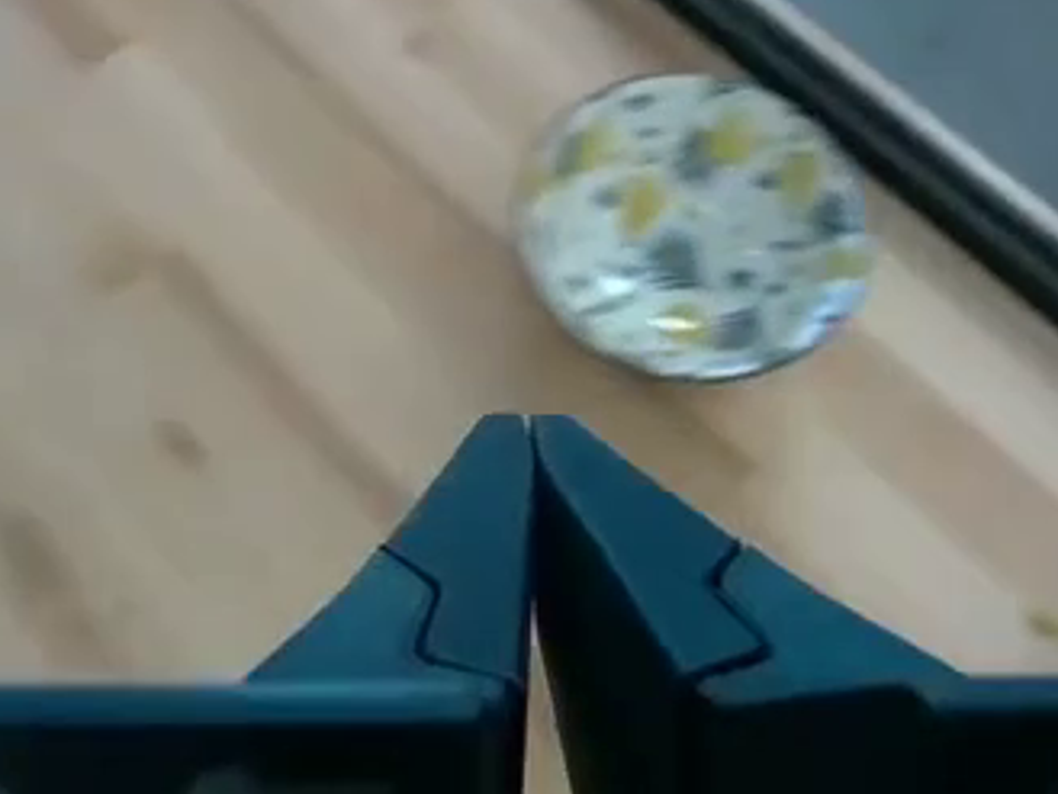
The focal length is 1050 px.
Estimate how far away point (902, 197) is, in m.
0.426
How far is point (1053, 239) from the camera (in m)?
0.400
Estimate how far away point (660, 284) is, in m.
0.407
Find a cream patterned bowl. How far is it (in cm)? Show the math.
Position in the image: (693, 229)
Edges: (533, 280), (850, 174)
Size in pixels = √((850 − 533)² + (280 − 174)²) = 334 px
True size ≈ 12.1 cm
Distance from the camera = focal length × true size / size in pixels = 1050 × 12.1 / 334 = 38.0 cm
